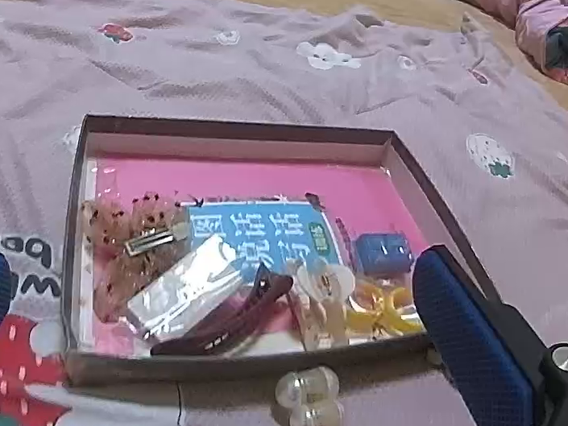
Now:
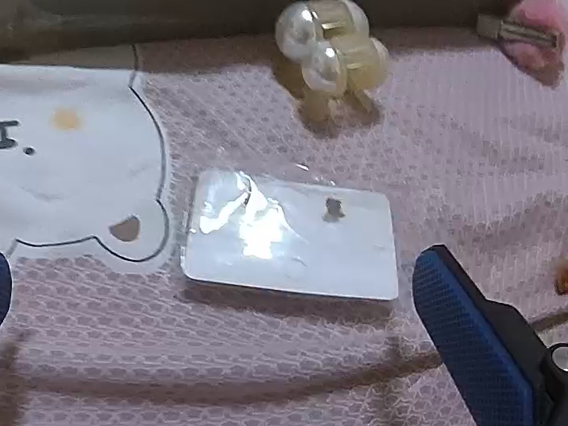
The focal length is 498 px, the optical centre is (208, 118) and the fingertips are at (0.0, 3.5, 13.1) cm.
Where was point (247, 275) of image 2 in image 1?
out of view
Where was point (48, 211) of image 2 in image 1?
out of view
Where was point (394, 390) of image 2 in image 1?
out of view
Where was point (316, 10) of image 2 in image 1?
[303, 379]
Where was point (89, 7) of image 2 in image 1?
[150, 369]
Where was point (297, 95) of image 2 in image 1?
out of view
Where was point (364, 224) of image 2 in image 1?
out of view
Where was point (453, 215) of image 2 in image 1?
out of view
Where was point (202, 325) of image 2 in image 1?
out of view
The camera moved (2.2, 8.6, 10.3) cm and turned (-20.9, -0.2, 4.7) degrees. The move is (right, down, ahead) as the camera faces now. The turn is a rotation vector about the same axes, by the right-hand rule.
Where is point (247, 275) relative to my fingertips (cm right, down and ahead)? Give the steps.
Match in image 1: out of view, so can't triangulate
Depth by eye ~ 13.5 cm
Right of the camera ~ 1.1 cm
Down from the camera ~ 4.4 cm
From the fingertips = (right, down, depth) - fingertips = (1.1, 4.4, 13.5) - (0.0, 3.5, 13.1) = (1.1, 0.9, 0.4) cm
Between the fingers? maybe
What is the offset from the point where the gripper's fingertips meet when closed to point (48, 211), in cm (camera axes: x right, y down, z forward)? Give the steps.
Match in image 1: out of view, so can't triangulate
Depth by eye ~ 14.7 cm
Right of the camera ~ -5.0 cm
Down from the camera ~ 2.9 cm
From the fingertips = (right, down, depth) - fingertips = (-5.0, 2.9, 14.7) - (0.0, 3.5, 13.1) = (-5.0, -0.6, 1.6) cm
Between the fingers? no
